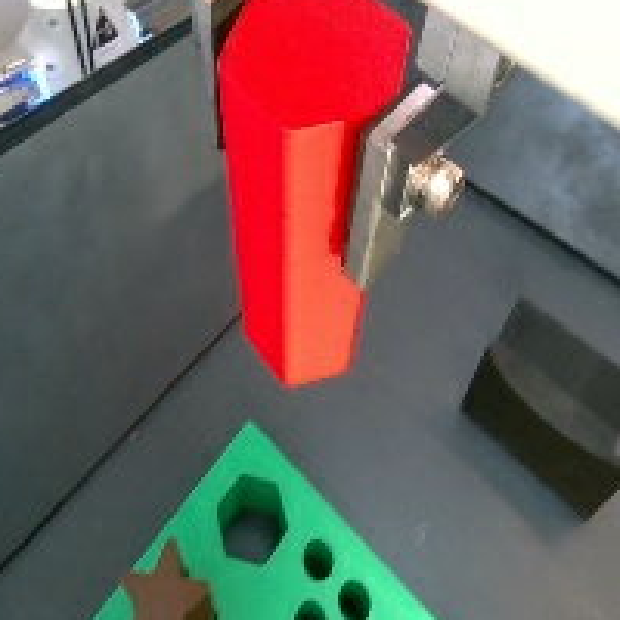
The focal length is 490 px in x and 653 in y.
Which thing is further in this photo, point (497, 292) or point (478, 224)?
point (478, 224)

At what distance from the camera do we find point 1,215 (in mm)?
363

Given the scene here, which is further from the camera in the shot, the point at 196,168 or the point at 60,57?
the point at 60,57

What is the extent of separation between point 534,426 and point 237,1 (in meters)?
0.381

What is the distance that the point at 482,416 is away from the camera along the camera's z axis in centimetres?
46.0

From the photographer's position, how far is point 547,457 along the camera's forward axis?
429 mm

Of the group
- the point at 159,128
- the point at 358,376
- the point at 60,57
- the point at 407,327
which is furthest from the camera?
the point at 60,57

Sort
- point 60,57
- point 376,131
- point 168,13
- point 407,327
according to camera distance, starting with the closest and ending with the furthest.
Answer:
point 376,131 < point 407,327 < point 60,57 < point 168,13

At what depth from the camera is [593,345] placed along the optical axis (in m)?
0.524

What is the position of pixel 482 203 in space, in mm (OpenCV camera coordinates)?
(214, -101, 621)

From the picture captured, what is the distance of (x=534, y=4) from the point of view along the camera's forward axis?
0.069 metres

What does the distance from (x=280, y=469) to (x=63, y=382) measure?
191mm

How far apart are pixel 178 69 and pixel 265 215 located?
1.239 ft

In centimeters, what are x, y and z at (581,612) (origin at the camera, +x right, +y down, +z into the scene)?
(20.7, 17.4, 39.7)

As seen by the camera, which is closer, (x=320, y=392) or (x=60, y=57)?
(x=320, y=392)

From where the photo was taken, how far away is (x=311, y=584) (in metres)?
0.341

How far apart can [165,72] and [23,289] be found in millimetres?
199

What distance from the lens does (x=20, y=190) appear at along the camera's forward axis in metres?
0.372

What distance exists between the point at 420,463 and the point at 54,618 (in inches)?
12.33

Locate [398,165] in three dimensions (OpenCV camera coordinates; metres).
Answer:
(0.019, -0.023, 0.105)

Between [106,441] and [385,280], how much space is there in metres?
0.314

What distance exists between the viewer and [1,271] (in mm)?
363

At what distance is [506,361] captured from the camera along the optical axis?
0.498 meters
